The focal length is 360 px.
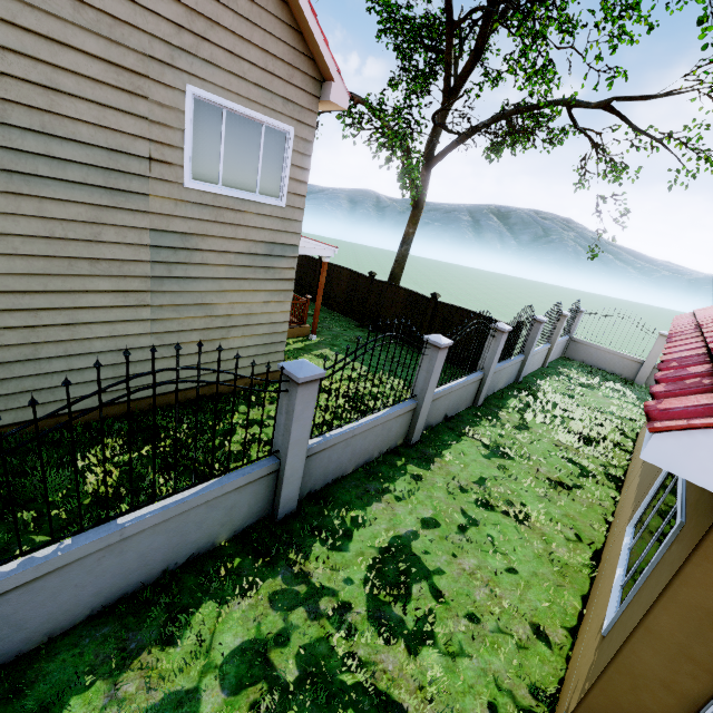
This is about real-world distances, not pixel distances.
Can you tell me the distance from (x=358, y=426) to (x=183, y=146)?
5.18 metres

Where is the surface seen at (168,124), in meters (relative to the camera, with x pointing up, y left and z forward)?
(3.43, 2.77, 5.27)

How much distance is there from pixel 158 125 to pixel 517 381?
11945mm

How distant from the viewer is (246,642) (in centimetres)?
363

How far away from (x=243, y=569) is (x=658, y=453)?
4.35 meters

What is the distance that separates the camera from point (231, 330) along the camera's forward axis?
7.40 meters

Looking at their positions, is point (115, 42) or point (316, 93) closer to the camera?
point (115, 42)

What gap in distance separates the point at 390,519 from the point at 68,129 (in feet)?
22.7

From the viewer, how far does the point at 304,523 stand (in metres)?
5.14

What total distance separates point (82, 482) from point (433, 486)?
18.0 feet

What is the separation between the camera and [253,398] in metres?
7.89

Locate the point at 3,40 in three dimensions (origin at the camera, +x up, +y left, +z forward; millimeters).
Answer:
(3464, 3867, 3910)

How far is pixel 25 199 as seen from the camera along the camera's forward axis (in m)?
4.51

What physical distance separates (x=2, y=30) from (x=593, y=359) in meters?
19.8

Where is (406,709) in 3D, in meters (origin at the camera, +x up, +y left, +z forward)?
(-3.35, -0.47, 3.39)

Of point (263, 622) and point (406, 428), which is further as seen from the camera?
point (406, 428)

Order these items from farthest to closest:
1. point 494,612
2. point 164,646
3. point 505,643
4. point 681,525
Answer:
point 494,612
point 505,643
point 164,646
point 681,525

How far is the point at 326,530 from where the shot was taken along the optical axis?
5094 millimetres

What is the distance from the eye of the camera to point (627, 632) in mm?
2754

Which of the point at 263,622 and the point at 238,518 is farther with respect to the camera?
the point at 238,518

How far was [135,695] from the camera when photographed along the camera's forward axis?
310cm

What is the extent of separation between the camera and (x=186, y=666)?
3332 mm

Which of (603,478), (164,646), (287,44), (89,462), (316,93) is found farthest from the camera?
(603,478)
